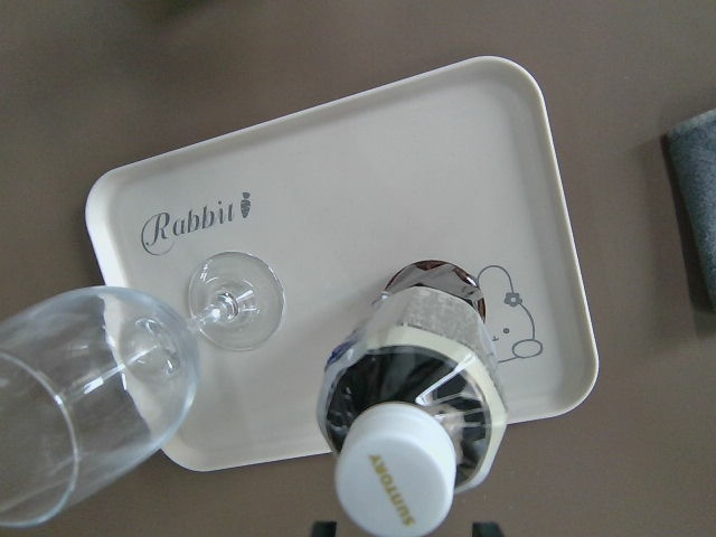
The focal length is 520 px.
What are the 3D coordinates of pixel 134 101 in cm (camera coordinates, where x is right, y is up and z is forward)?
(-15.1, 11.2, 34.8)

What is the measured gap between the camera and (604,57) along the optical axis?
0.293 meters

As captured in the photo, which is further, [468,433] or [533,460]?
[533,460]

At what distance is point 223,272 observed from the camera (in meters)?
0.354

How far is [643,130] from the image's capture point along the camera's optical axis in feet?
0.971

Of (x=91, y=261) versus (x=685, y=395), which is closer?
(x=685, y=395)

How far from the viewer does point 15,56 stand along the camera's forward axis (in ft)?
1.176

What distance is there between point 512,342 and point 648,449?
4.25 inches

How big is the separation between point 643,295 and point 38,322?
1.020 ft

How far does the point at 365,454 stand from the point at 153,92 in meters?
0.300

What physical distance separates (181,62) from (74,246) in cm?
15.4

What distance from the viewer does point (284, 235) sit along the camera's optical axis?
1.128 feet

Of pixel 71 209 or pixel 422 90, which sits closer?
pixel 422 90

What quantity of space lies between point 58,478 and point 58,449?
0.033 ft

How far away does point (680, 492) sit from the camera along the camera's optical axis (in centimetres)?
32.6

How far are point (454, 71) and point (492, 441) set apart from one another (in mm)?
219

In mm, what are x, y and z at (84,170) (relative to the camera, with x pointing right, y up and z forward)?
(-193, 68, 363)

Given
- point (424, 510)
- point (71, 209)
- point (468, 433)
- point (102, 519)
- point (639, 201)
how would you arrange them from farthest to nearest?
1. point (102, 519)
2. point (71, 209)
3. point (639, 201)
4. point (468, 433)
5. point (424, 510)

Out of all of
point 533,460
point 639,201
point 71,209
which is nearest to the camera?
point 639,201

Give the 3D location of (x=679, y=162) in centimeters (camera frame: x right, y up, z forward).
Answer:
(17.9, 5.8, 28.8)

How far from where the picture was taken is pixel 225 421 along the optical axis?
375 mm

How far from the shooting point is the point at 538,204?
311 millimetres

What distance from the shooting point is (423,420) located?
14.2 centimetres
